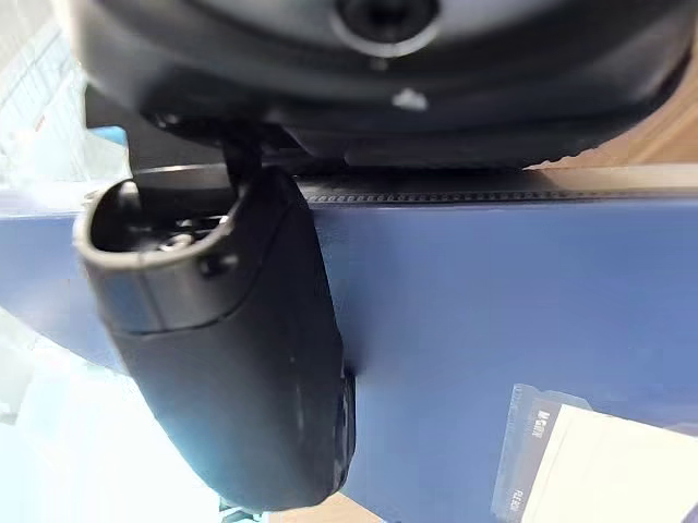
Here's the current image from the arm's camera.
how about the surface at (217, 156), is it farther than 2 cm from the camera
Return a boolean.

true

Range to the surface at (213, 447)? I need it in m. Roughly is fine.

0.06 m

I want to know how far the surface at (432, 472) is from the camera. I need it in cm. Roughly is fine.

14 cm

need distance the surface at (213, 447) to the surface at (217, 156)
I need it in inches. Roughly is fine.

2 in

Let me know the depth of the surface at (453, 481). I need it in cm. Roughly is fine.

15 cm

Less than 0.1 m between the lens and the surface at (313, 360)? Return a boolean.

true

